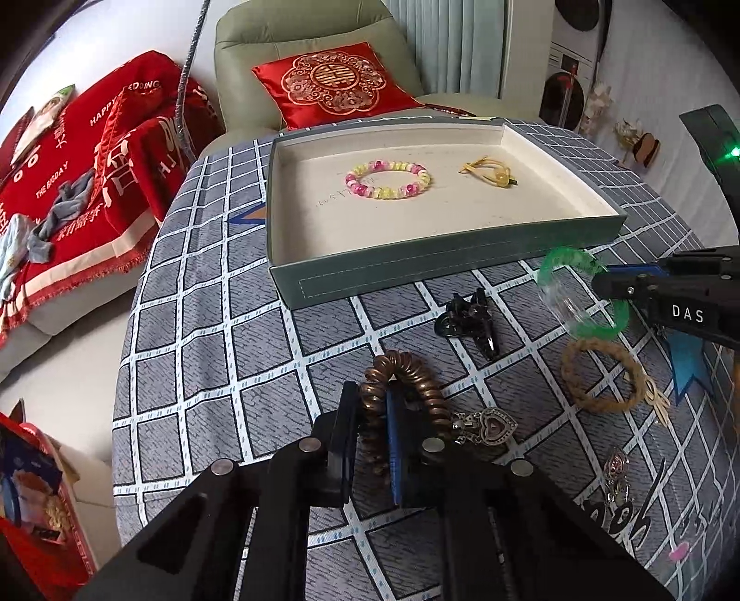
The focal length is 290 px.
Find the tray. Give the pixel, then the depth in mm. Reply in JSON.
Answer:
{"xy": [416, 273], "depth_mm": 162}

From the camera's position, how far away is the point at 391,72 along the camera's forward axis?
30.38 inches

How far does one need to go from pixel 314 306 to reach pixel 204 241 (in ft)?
0.433

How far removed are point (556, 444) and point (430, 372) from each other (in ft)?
0.249

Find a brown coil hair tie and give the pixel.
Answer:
(407,375)

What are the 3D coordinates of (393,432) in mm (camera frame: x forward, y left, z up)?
(87, -7, -38)

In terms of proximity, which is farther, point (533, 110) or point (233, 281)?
point (533, 110)

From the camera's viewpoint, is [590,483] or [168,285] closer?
[590,483]

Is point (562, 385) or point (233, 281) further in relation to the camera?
point (233, 281)

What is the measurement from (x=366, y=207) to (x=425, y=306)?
0.100 metres

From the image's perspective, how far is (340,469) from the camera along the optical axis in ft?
0.234

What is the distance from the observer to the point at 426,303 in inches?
6.26

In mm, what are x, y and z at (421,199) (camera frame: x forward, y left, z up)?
(213, -38, 93)

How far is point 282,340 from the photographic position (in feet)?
0.487

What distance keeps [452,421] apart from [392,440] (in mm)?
43

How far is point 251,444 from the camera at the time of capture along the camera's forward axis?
118 mm

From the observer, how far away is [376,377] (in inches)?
4.65

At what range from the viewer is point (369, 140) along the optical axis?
274 millimetres

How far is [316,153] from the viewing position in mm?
270

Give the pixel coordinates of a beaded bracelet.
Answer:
(387, 178)
